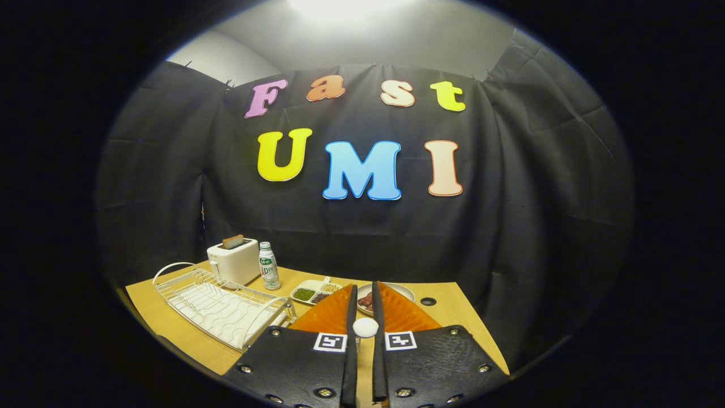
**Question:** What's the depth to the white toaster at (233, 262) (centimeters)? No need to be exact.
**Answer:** 45 cm

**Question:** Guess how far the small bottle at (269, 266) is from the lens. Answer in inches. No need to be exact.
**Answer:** 20 in

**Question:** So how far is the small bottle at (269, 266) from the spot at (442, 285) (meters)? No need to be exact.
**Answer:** 0.61 m

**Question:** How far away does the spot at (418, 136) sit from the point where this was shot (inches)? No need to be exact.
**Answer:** 29 in

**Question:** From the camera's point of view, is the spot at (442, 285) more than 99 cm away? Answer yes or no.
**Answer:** no

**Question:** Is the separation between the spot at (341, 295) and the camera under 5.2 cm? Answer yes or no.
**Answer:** no

